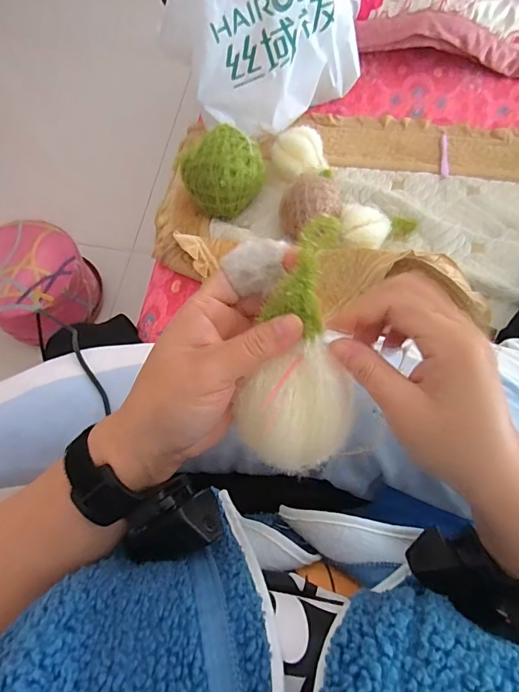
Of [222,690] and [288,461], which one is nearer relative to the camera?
[222,690]

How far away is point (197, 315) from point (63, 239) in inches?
38.78

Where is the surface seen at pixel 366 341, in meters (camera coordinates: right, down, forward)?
(0.071, -0.003, 0.288)

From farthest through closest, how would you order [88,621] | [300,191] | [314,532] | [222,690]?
[300,191] → [314,532] → [88,621] → [222,690]

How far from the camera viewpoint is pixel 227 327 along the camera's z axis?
27.1 cm

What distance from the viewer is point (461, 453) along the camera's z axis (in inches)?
8.93

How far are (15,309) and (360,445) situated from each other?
948mm

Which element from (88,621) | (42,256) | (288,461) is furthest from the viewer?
(42,256)

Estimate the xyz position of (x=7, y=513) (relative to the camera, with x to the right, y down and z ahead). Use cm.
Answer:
(-16.7, 11.1, 28.8)

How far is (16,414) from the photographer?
409 millimetres

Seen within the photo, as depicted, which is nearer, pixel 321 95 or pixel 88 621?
pixel 88 621

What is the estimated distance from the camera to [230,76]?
0.709 metres

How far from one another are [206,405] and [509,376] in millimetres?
311

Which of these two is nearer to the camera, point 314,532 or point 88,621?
point 88,621

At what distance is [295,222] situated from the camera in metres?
0.674

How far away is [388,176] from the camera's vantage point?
2.553 feet

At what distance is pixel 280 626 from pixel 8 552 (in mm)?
179

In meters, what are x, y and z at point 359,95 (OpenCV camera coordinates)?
(0.195, -0.487, 0.841)

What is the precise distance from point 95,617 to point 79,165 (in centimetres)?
226.1

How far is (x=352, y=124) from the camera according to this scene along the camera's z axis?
81.4 centimetres

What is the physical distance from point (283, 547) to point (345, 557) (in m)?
0.046

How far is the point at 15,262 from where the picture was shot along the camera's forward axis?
1061 mm

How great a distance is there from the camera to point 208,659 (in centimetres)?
20.9
